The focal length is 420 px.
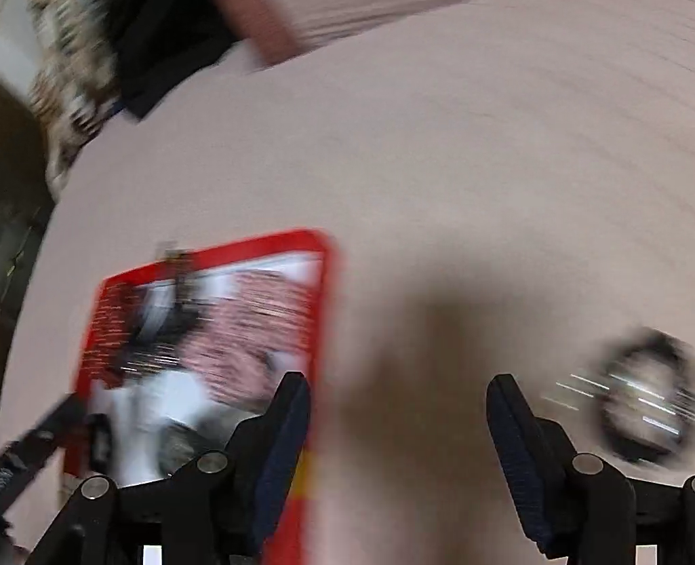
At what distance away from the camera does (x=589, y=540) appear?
0.049 metres

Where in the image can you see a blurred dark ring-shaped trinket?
[649,403]

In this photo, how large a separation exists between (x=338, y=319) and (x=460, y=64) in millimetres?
215

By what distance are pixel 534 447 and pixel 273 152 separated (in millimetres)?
332

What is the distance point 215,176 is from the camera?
38.8 cm

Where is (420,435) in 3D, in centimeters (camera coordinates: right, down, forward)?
(3.4, 7.4, 19.0)

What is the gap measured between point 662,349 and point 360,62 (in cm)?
34.4

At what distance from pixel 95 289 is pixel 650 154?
54.0 cm

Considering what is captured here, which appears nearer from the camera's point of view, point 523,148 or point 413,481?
point 413,481

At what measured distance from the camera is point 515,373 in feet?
0.586

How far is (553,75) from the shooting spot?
0.764 feet

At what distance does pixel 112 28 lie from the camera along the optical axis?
0.538 m

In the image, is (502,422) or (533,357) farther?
(533,357)

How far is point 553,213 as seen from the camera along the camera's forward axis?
7.79 inches

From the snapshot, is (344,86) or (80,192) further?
(80,192)

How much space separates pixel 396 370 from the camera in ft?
0.691

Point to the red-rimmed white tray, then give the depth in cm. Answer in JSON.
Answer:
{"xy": [313, 319], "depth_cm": 22.9}

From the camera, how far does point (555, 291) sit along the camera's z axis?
183 mm

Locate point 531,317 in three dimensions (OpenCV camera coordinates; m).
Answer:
(0.087, 0.017, 0.185)
